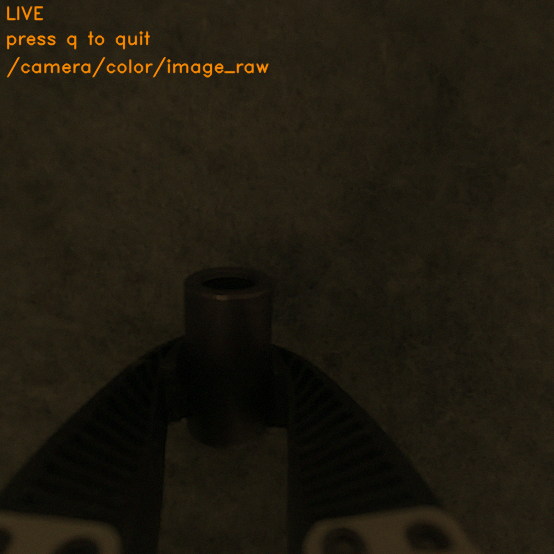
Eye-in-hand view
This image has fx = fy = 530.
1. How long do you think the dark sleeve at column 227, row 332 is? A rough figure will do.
4 centimetres
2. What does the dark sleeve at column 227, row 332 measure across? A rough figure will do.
2 centimetres
